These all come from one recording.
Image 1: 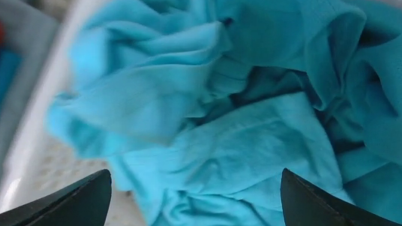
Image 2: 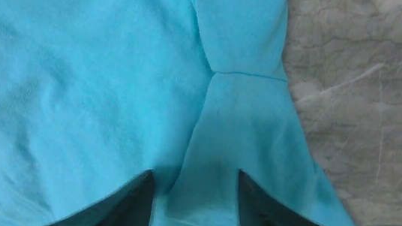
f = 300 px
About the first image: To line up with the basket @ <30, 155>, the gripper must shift left.
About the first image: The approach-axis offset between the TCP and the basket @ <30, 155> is 3.9 cm.
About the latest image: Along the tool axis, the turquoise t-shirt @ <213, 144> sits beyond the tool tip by 1.0 cm.
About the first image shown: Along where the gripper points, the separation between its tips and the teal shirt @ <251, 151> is 5.5 cm.
